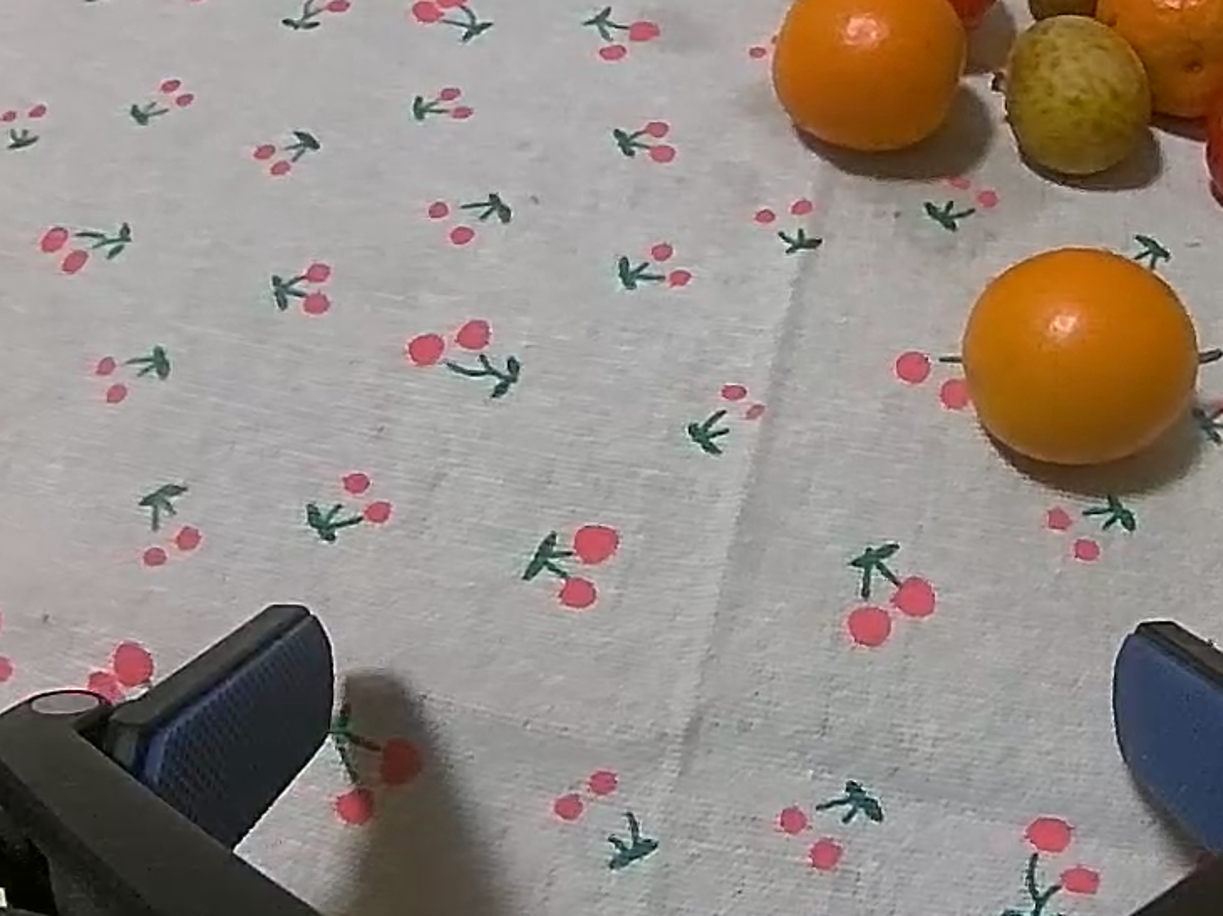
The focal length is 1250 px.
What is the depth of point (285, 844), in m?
0.15
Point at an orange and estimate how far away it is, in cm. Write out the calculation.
Location: (1074, 354)
Opposite edges: (962, 356), (1197, 356)
Span in the image = 1197 − 962 = 235 px
Physical span ≈ 3.6 cm
Depth = focal length × physical span / span in the image = 1250 × 3.6 / 235 = 19.1 cm
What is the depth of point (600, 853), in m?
0.16
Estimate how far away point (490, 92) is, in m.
0.24
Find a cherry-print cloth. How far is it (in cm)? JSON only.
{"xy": [312, 188], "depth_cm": 22.4}
